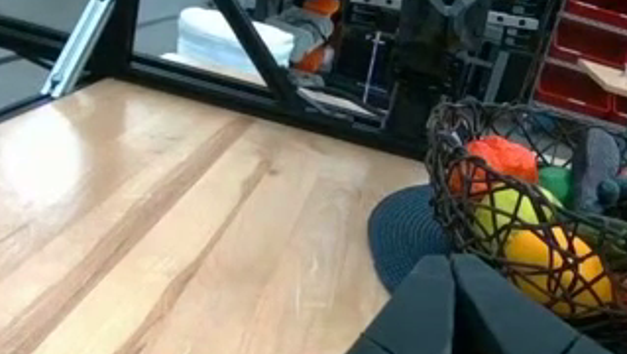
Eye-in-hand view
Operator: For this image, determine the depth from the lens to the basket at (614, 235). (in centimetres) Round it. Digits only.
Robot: 36
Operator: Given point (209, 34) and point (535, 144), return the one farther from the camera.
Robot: point (209, 34)
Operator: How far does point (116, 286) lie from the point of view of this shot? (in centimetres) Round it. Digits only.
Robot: 40
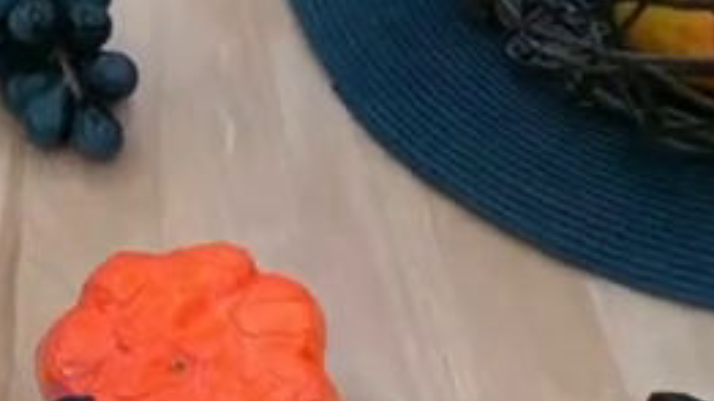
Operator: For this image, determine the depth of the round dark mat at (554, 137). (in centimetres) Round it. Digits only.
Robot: 34
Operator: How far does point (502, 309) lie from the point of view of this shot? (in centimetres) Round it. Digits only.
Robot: 29
